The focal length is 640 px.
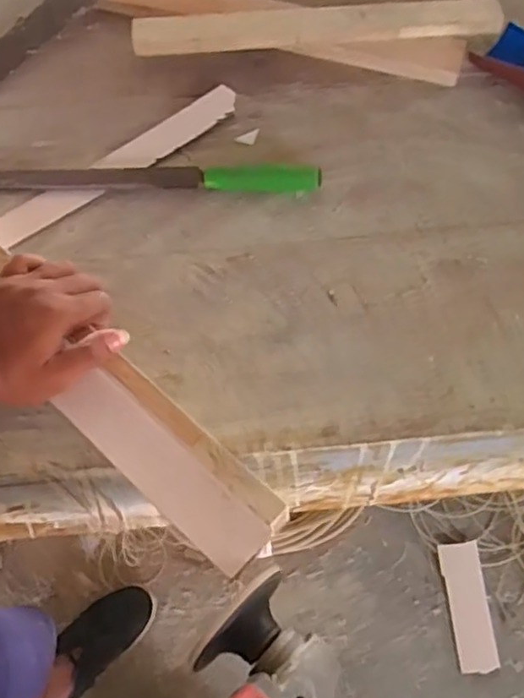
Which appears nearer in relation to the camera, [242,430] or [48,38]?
[242,430]

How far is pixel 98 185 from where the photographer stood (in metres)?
0.622

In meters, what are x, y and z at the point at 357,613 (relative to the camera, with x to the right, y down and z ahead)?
(0.177, 0.491, 1.197)

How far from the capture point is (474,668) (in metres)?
1.136

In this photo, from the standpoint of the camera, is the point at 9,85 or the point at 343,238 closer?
the point at 343,238

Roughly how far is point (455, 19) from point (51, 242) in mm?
477

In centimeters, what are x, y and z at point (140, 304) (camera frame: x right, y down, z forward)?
(-10.4, -3.8, 55.9)

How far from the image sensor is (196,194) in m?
0.617

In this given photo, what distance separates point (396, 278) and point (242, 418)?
0.188 metres

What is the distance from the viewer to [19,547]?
49.50 inches

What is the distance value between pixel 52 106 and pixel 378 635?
40.10 inches

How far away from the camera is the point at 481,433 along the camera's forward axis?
49.7 cm

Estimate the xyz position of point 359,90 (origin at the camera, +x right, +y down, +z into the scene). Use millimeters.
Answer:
(106, -280, 693)

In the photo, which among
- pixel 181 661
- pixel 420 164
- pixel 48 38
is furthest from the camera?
pixel 181 661

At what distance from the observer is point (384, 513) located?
4.190 ft

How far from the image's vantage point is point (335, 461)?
0.526 meters

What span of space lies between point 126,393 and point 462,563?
0.966m

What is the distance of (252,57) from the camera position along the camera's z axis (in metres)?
0.690

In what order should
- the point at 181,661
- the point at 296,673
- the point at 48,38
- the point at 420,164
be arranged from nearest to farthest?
1. the point at 296,673
2. the point at 420,164
3. the point at 48,38
4. the point at 181,661

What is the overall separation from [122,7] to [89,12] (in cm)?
3.7

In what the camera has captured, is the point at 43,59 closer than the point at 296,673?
No

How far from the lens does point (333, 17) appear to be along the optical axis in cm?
68.8

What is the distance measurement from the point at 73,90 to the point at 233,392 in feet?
1.274
